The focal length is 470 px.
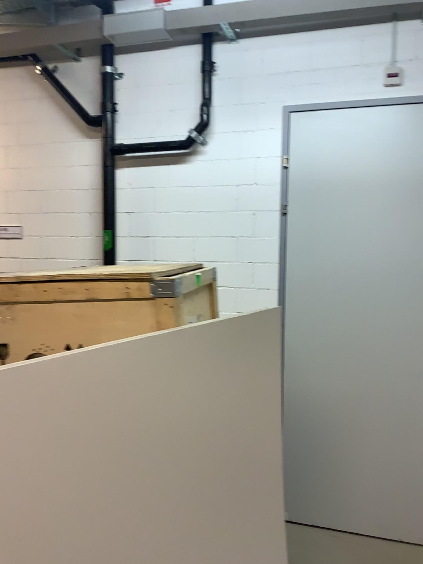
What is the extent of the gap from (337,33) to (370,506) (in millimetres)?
2552

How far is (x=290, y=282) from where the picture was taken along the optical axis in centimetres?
261

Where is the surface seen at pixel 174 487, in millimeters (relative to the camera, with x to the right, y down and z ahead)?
(-88, 506, 1122)

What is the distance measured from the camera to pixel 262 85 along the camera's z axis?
8.57 feet

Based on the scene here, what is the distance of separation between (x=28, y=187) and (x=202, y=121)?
1.25m

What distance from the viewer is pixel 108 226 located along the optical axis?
289 cm

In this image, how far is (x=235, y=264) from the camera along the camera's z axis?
2.71m

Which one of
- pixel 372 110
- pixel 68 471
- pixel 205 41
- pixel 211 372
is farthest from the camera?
pixel 205 41

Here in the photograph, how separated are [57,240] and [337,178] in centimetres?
177

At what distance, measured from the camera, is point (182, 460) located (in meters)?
1.15

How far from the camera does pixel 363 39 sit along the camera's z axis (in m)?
2.45

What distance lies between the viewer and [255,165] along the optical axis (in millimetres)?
2648

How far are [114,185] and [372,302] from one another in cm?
166

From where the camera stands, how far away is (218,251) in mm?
2734

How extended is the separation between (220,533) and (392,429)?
5.06 ft

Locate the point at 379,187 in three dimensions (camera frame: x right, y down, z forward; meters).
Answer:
(0.88, -0.46, 2.44)

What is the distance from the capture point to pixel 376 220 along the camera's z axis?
96.9 inches

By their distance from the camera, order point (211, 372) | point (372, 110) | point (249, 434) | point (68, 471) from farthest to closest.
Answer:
point (372, 110) → point (249, 434) → point (211, 372) → point (68, 471)

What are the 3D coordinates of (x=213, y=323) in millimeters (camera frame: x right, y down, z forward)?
(8, 127, 1234)

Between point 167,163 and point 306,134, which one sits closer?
point 306,134

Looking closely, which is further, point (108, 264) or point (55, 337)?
point (108, 264)

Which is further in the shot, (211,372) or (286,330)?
(286,330)

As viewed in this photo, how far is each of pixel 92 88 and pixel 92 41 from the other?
10.4 inches
